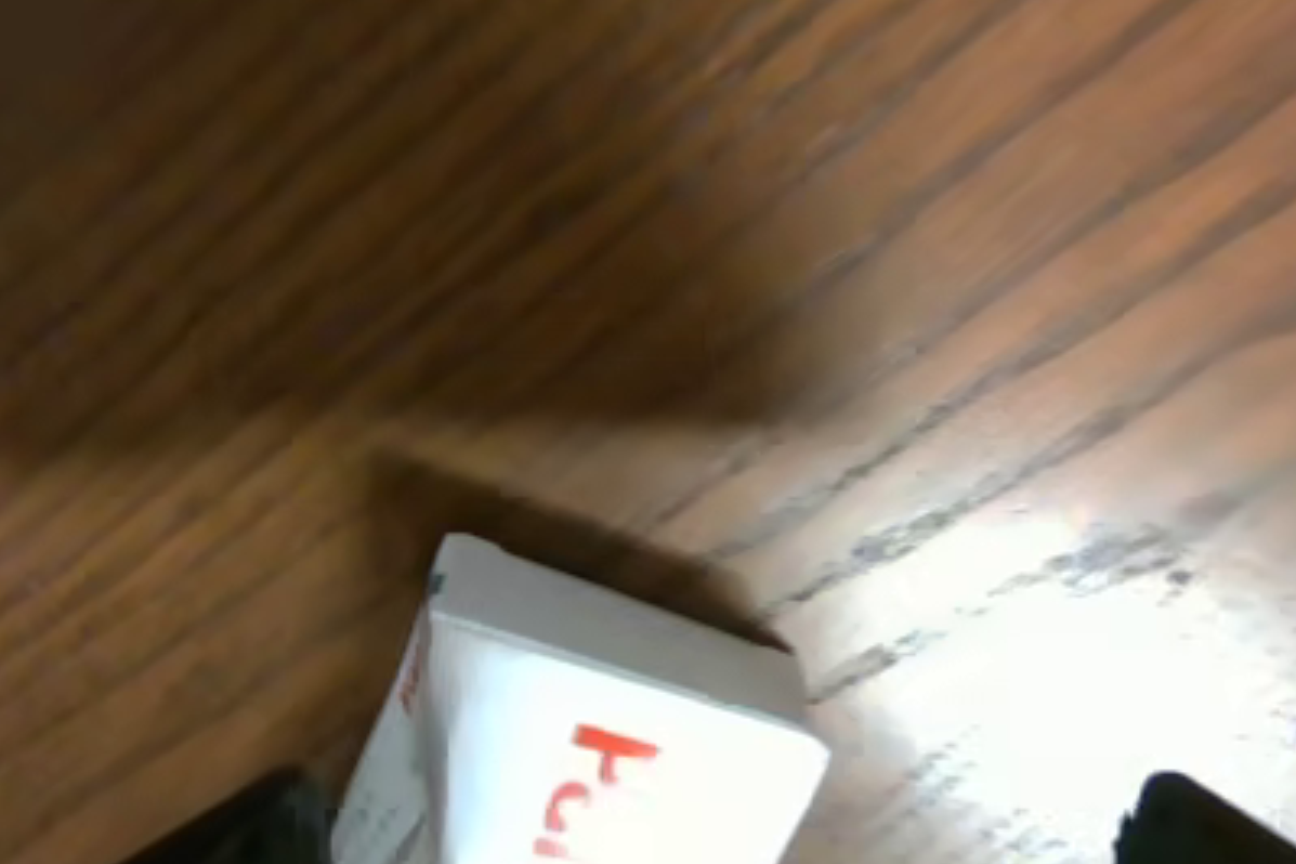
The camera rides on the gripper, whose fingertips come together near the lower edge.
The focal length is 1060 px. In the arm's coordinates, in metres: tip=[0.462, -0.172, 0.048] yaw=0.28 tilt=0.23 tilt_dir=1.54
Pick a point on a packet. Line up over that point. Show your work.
Packet: at (589, 771)
Spot straight below the gripper: (691, 676)
Gap right in the image ≈ -0.012 m
Gap up in the image ≈ -0.012 m
Image right, in the arm's axes = (cos(yaw), sin(yaw)) = (cos(0.28), sin(0.28)) = (0.961, 0.276)
Image up, in the arm's axes = (-sin(yaw), cos(yaw)) = (-0.276, 0.961)
Move = gap right * image right + gap up * image up = -0.012 * (0.961, 0.276) + (-0.012) * (-0.276, 0.961) = (-0.008, -0.015) m
Target = tip + move = (0.462, -0.172) + (-0.008, -0.015) = (0.454, -0.187) m
Distance to move = sqrt((-0.008)^2 + (-0.015)^2) = 0.017 m
Lined up before the move (within 0.02 m)? 0.017 < 0.02, so yes
